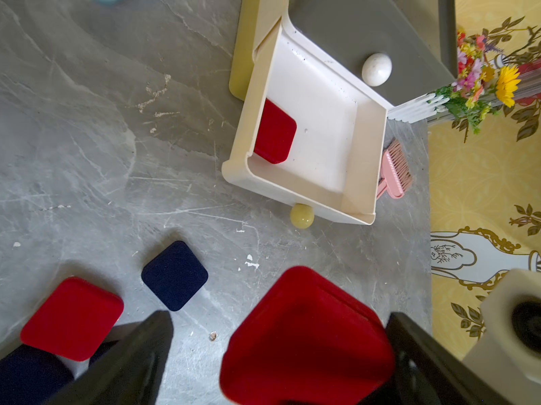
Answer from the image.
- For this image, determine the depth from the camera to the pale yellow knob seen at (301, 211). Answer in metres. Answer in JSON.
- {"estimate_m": 0.259}
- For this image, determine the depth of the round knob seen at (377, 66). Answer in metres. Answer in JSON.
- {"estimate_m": 0.228}
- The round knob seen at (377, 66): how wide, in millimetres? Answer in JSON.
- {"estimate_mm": 28}
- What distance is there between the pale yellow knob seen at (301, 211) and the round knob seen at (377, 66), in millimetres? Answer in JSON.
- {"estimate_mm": 160}
